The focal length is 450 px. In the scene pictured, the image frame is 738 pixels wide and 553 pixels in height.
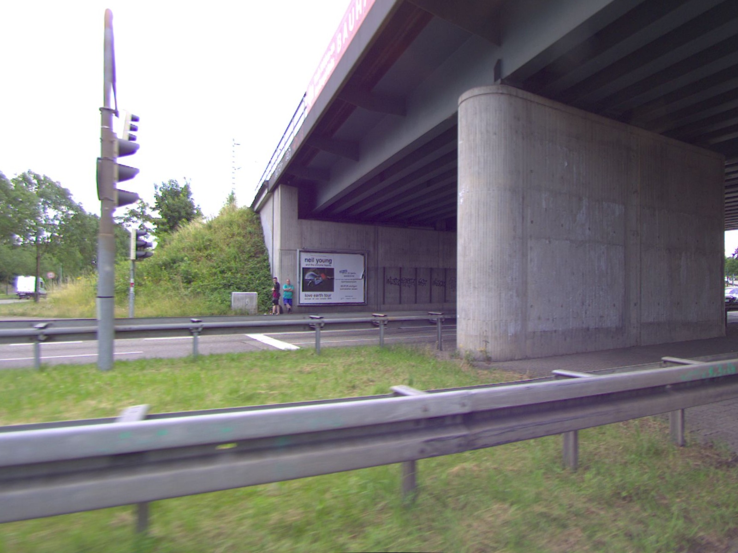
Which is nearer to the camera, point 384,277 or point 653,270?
point 653,270

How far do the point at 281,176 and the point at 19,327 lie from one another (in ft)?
59.1

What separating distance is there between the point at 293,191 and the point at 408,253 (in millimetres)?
7418

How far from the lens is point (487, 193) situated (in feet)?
26.0

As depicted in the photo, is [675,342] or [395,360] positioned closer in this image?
[395,360]

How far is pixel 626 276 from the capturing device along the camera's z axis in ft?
31.7

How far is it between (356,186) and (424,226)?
7.55 metres

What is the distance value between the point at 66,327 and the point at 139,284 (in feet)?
59.6

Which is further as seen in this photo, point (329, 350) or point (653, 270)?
point (653, 270)

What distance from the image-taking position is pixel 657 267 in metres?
10.2

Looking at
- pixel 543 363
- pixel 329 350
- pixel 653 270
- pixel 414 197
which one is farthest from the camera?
pixel 414 197

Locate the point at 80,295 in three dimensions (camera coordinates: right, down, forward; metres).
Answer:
(-13.91, 0.90, 22.82)

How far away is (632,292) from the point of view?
386 inches

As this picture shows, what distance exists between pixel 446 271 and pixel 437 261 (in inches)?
31.7

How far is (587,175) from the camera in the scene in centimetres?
906

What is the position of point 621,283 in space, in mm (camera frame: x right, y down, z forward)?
(5497, 136, 9572)

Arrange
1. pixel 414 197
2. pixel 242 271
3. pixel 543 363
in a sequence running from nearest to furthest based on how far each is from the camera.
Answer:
pixel 543 363
pixel 414 197
pixel 242 271

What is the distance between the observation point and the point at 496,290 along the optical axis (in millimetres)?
7945

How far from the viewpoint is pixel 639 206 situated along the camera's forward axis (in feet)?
32.6

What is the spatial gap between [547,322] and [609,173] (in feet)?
11.7

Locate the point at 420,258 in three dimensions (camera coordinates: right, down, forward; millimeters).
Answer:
(3055, -1000, 26421)

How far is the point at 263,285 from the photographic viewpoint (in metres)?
23.8

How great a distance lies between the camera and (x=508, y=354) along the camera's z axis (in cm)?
797
